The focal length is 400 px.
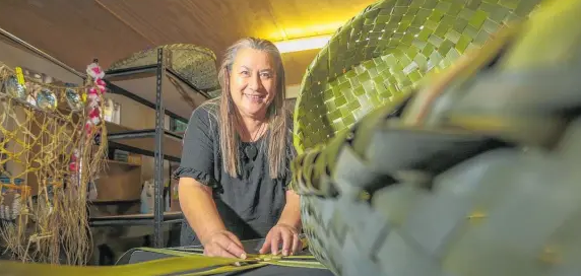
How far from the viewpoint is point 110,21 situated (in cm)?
210

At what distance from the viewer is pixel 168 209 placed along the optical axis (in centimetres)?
255

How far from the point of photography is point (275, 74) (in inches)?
35.2

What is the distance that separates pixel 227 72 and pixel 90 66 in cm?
108

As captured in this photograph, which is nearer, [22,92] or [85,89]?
[22,92]

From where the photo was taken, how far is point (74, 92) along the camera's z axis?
166cm

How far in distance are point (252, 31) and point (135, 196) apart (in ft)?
4.83

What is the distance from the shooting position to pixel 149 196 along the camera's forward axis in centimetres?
281

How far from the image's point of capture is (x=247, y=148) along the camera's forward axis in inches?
34.6

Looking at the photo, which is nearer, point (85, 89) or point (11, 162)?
point (85, 89)

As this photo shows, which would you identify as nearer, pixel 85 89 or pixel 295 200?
pixel 295 200

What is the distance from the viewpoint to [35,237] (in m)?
1.44

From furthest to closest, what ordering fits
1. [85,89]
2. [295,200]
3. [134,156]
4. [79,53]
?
[134,156], [79,53], [85,89], [295,200]

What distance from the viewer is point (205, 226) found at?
64cm

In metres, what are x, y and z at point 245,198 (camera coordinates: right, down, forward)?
(-0.10, 0.13, 0.89)

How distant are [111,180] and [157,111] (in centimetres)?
118

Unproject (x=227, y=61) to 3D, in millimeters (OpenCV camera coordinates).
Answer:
(-146, -177, 928)

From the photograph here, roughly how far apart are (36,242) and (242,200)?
1.03m

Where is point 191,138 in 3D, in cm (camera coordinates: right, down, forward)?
(-21, 0, 84)

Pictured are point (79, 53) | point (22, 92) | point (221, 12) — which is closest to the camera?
point (22, 92)

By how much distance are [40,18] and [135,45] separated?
51 centimetres

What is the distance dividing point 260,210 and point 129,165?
231 centimetres

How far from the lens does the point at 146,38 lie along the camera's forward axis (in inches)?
91.2
